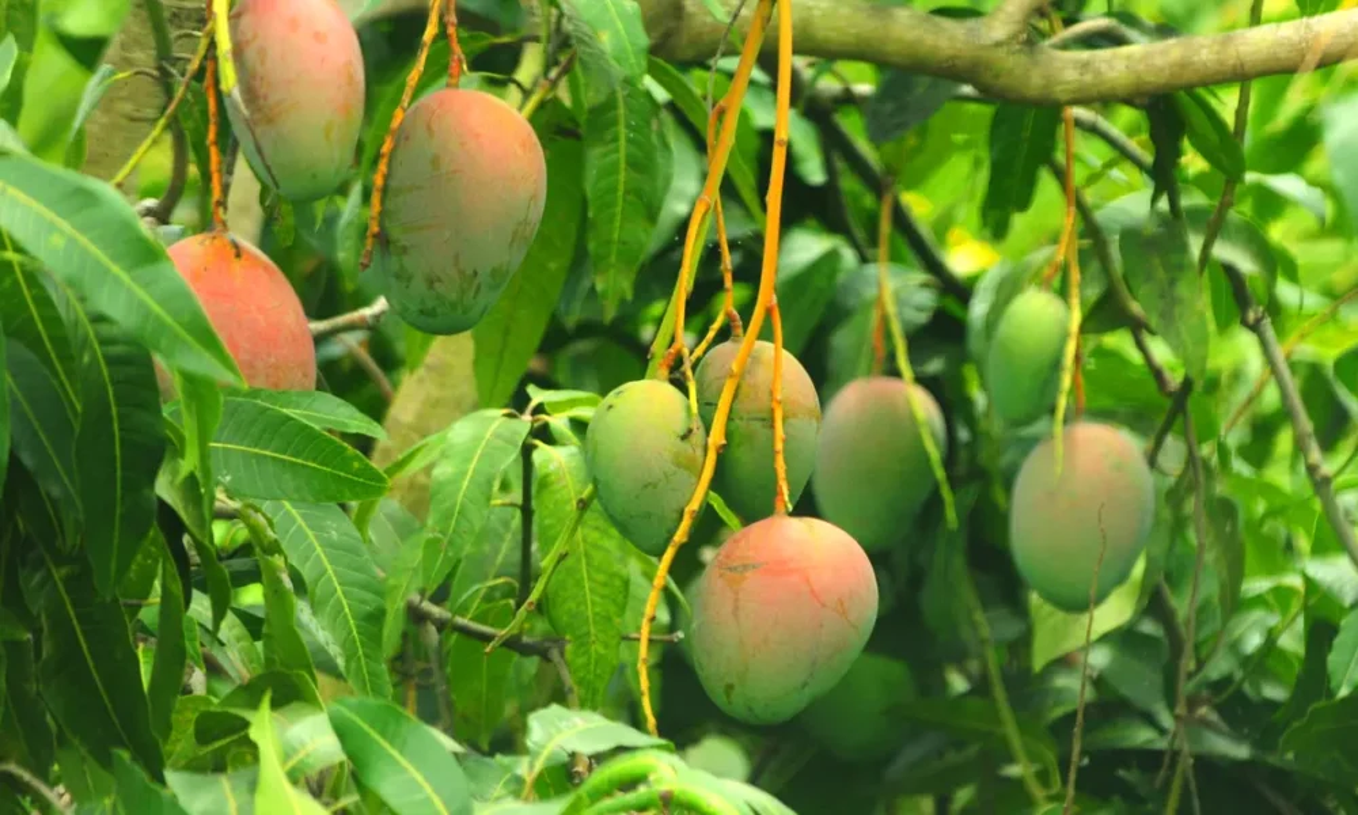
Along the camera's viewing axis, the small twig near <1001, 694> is 180cm out.
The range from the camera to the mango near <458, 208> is 117cm.
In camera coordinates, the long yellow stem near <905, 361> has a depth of 150cm.
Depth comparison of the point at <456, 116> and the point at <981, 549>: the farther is the point at <981, 549>.
